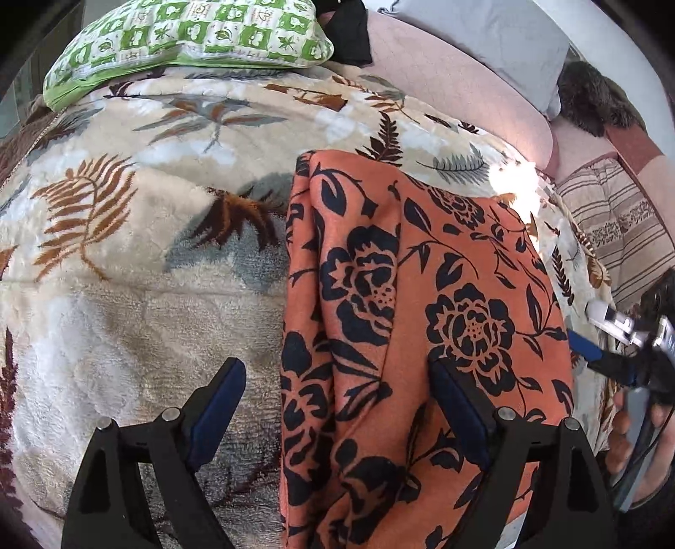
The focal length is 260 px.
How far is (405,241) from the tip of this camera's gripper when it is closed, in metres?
0.071

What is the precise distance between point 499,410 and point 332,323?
0.248 ft

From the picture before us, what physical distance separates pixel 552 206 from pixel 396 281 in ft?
2.186

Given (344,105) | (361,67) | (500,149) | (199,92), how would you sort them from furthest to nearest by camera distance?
1. (500,149)
2. (361,67)
3. (344,105)
4. (199,92)

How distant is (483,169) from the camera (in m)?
0.382

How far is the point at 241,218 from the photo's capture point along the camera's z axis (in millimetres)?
164

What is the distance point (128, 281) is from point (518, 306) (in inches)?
10.06

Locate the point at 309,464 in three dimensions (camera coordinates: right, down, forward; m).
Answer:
(-0.011, 0.068, 0.085)

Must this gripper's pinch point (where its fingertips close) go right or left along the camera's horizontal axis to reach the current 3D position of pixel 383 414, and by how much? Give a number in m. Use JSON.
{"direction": "right", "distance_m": 0.019}

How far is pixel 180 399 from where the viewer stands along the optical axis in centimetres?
10.3

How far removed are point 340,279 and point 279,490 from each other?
11.0cm

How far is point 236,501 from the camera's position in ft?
0.291

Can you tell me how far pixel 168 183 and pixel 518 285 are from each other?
27.4 centimetres

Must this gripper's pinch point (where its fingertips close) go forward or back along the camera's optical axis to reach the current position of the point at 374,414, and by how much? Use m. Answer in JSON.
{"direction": "back", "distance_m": 0.039}

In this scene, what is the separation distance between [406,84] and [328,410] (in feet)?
1.920

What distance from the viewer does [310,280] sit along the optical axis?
4.85 inches

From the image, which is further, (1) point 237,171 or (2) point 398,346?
(1) point 237,171

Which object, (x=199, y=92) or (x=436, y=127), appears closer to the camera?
(x=199, y=92)

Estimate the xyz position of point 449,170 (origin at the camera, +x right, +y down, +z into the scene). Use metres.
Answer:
(0.168, -0.177, 0.327)

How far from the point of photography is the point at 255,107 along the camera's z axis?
0.247m

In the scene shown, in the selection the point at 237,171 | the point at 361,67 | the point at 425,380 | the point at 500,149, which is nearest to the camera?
the point at 425,380

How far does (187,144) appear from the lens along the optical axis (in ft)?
0.609

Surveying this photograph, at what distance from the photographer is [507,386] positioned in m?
0.121

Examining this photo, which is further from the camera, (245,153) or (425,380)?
(245,153)

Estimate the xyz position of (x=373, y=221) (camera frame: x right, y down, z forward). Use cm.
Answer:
(1.9, -3.6, 12.9)

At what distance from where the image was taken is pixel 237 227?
0.534 feet

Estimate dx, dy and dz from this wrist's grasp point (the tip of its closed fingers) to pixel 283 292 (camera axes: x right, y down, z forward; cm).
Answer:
(-3.2, -3.4, 2.3)
